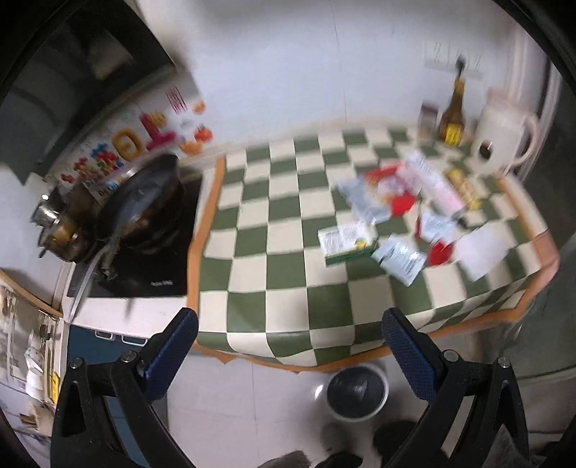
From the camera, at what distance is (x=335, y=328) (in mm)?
329

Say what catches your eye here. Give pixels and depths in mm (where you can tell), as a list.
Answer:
- white kettle (502, 137)
- green-edged carton (347, 241): 404 mm
- pink box (436, 184): 440 mm
- black liner (358, 394): 766 mm
- dark wok (144, 202)
- brown bottle (454, 115): 432 mm

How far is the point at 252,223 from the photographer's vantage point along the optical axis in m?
0.471

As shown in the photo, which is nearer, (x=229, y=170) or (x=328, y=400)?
(x=229, y=170)

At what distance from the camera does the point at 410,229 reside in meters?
0.392

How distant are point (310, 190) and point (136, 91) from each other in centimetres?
55.0

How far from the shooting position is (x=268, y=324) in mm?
351

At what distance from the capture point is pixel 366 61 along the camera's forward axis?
0.428 meters

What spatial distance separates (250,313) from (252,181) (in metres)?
0.336

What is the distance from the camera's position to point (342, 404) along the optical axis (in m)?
0.742

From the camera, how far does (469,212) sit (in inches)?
15.07

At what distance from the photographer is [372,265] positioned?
370mm

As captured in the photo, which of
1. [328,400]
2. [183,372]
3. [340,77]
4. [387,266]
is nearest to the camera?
[387,266]

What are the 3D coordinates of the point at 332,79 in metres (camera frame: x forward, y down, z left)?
(0.482, -0.458, -0.114)

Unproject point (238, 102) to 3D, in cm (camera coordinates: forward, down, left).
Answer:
(52.9, -40.5, 14.9)

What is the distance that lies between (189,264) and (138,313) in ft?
0.628

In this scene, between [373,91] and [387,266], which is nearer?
[387,266]

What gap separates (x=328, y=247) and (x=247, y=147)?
442 mm
